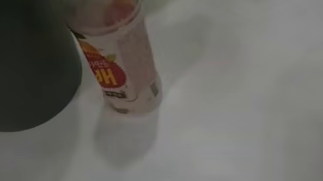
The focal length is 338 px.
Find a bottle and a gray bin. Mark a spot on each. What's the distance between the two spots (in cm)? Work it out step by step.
Bottle: pixel (109, 20), depth ≈ 26.1 cm
Gray bin: pixel (15, 29), depth ≈ 27.9 cm
Offset in the image plane ≈ 8.3 cm
Depth offset = 27.9 − 26.1 = 1.8 cm
Straight-line distance = √(offset in the image plane² + depth offset²) = √(8.3² + 1.8²) = 8.5 cm
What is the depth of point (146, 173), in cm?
36.6
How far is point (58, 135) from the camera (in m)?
0.392
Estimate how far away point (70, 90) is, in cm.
39.8
